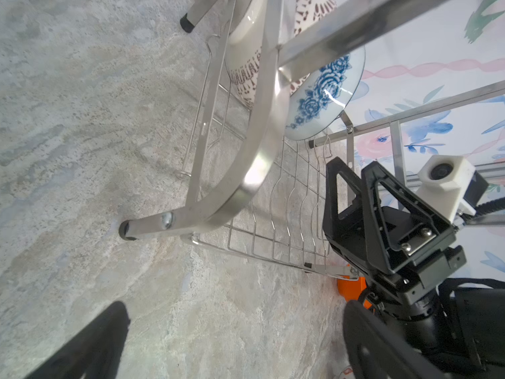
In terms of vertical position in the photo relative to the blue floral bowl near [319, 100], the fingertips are further down.
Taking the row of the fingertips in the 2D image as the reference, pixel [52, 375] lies below it.
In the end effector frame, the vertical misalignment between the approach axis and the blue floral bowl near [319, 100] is 58 millimetres up.
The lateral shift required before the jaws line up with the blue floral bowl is 78 millimetres to the right.
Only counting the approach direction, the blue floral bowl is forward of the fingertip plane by 157 millimetres.
